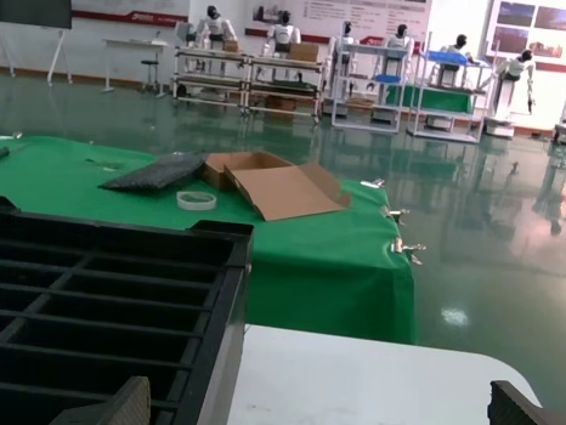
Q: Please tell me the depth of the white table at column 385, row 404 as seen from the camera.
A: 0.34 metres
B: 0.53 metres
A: B
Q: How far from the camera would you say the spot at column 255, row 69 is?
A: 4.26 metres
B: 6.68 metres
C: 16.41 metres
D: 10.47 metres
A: B
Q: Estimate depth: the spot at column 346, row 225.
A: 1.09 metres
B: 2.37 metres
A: A
